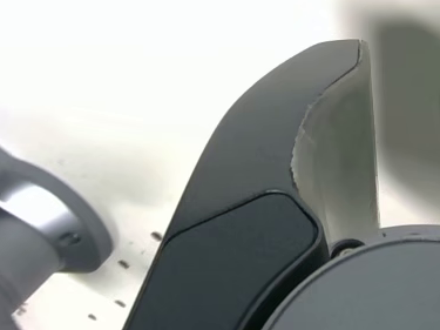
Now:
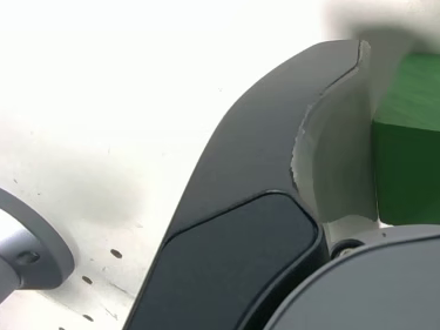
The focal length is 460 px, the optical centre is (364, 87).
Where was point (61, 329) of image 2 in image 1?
[91, 316]
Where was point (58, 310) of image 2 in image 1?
[91, 295]
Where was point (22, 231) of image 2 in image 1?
[66, 213]
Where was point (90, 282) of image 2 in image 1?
[127, 266]
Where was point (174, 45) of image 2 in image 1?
[240, 20]
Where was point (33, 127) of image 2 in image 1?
[85, 107]
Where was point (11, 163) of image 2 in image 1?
[58, 144]
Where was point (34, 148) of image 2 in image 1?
[83, 128]
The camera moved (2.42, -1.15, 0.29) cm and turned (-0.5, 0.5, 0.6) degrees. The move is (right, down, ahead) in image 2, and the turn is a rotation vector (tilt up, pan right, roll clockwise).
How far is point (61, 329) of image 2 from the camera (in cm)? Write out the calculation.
Match in image 1: (91, 316)
Lens distortion: small
Corrected for the turn = (91, 316) rotated by (0.5, -0.5, -0.6) degrees = (89, 315)
Parallax in x = 89 - 61 = 28 px
Pixels from centre = 89 - 364 = -275 px
Depth = (focal length * move right - pixels from centre * move ahead) / parallax = (460 * 2.42 - (-275) * 0.29) / 28 = (1113.2 - (-79.75)) / 28 = 1192.95 / 28 = 42.6 cm
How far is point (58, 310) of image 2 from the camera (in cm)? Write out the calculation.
Match in image 1: (91, 295)
Lens distortion: too large to triangulate
Depth by eye ~ 39.6 cm
